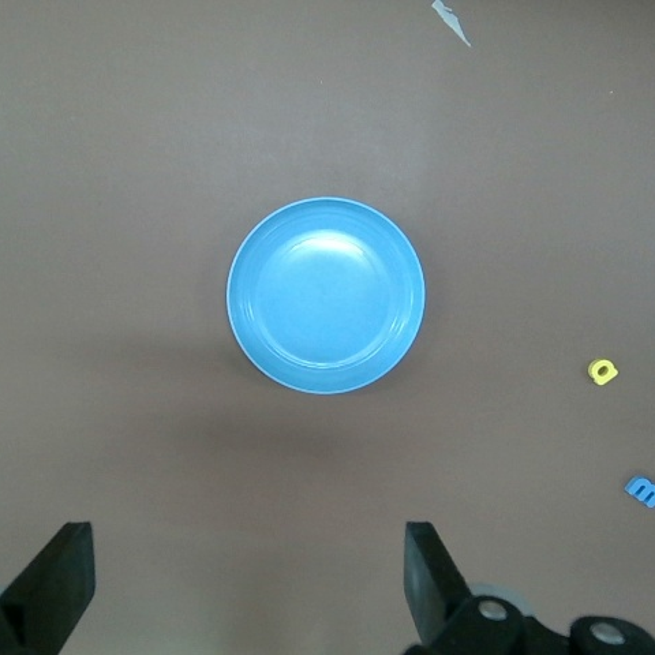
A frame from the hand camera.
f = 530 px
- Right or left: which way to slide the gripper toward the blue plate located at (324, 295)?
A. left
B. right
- B. right
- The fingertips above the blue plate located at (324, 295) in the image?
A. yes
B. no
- B. no
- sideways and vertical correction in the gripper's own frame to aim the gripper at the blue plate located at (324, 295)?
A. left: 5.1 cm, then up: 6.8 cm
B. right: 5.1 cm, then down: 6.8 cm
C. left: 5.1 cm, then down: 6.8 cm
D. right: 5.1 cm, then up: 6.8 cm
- D. right: 5.1 cm, then up: 6.8 cm
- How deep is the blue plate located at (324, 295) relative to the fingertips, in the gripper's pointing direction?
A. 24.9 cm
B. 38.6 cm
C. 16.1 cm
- B. 38.6 cm
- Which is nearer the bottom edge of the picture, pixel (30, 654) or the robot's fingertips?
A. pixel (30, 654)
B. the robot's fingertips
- A. pixel (30, 654)
